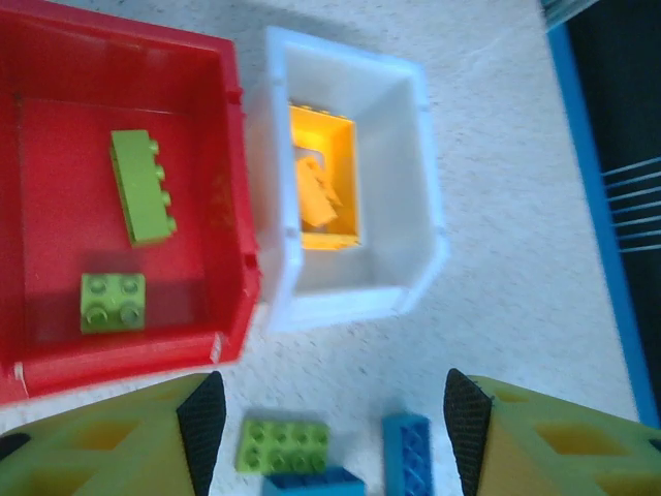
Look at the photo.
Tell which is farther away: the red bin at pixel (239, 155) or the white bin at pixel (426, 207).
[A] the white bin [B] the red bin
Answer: [A]
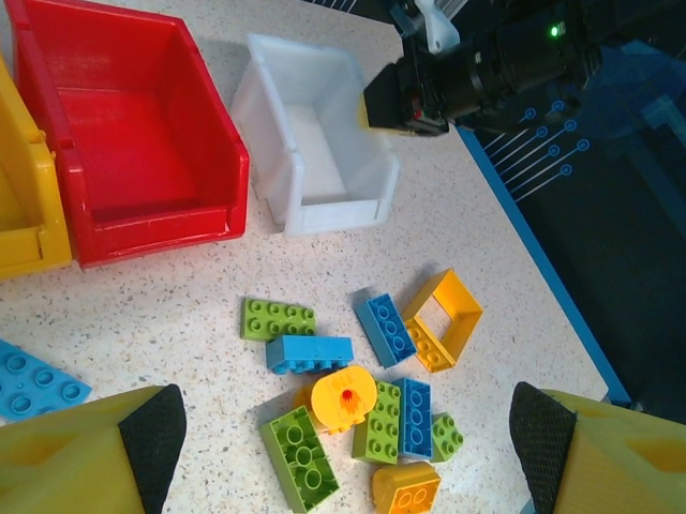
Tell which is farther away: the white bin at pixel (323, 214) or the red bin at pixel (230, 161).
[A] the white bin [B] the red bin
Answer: [A]
